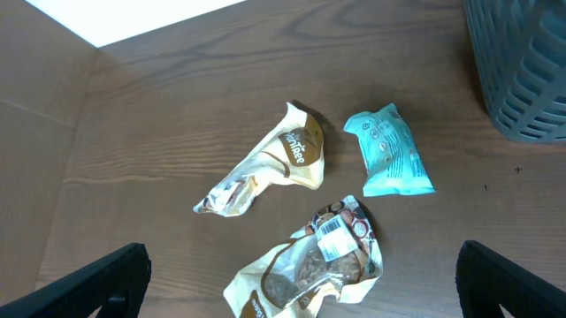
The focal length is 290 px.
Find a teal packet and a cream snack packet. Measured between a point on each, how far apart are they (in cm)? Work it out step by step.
Teal packet: at (398, 177), depth ≈ 32.7 cm
Cream snack packet: at (284, 162), depth ≈ 37.3 cm
Gap across the image ≈ 13.1 cm
Depth gap = 37.3 - 32.7 = 4.6 cm
Total distance = √(gap across the image² + depth gap²) = √(13.1² + 4.6²) = 13.9 cm
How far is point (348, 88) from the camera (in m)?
0.422
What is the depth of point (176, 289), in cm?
43.7
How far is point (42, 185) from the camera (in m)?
0.581
